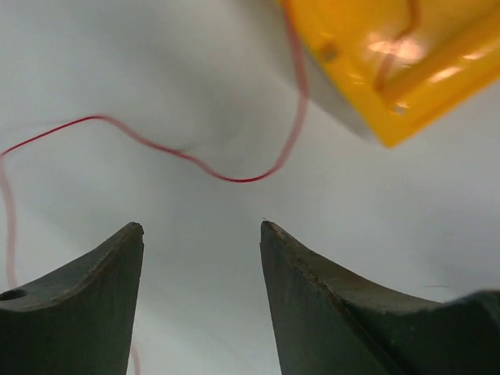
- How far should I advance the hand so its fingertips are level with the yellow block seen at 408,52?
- about 9.6 cm
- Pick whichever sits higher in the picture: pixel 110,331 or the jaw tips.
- the jaw tips
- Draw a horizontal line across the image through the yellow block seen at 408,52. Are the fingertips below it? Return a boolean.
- true
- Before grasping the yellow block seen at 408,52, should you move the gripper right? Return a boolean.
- true
